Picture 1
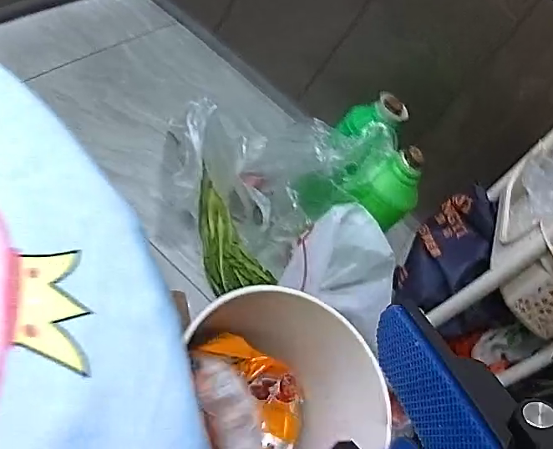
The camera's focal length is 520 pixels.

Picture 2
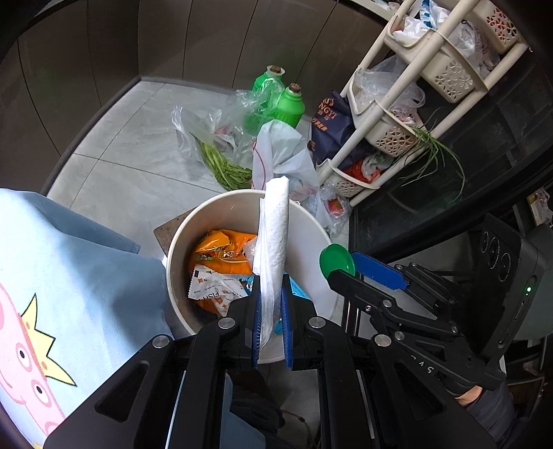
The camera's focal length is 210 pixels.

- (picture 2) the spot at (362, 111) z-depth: 19.6 inches
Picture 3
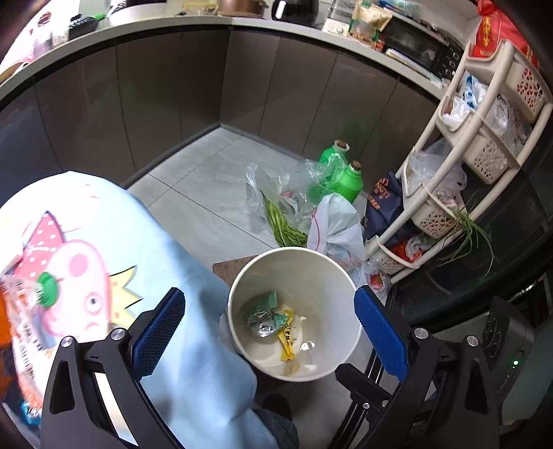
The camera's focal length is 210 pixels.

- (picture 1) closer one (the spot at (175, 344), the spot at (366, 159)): the spot at (175, 344)
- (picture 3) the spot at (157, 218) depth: 32.5 inches
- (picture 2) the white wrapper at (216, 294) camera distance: 9.9 inches
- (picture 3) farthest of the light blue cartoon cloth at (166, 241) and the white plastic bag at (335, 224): the white plastic bag
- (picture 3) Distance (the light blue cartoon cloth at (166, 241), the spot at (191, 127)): 45.0 inches
